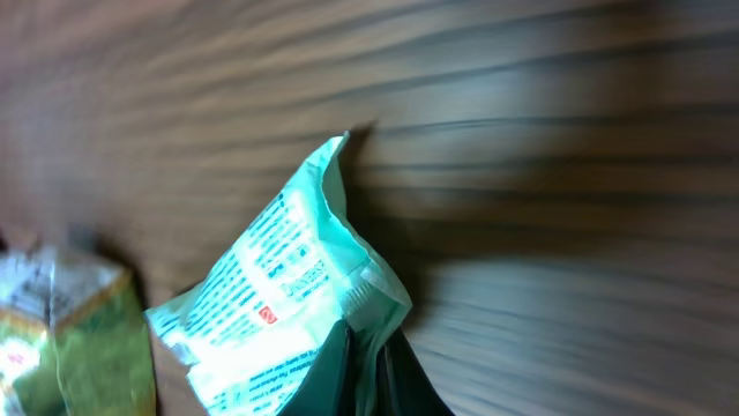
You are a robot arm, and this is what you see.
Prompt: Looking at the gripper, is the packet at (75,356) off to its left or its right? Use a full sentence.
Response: Horizontally, the packet at (75,356) is offset from the gripper to the left.

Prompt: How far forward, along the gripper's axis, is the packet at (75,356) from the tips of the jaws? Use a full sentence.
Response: The forward distance from the fingertips along the approach axis to the packet at (75,356) is 1.7 inches.

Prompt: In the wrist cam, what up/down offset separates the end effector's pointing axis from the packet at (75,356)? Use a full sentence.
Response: In the wrist view, the vertical jog that puts the tool tip in line with the packet at (75,356) is 2.1 inches down.

